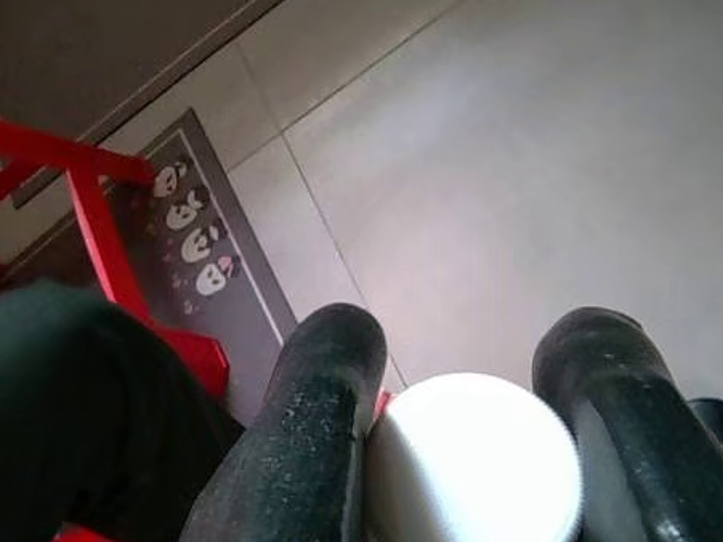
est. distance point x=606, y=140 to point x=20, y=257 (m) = 0.846
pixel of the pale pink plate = not in view
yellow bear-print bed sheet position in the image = not in the image
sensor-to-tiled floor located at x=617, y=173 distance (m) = 0.643
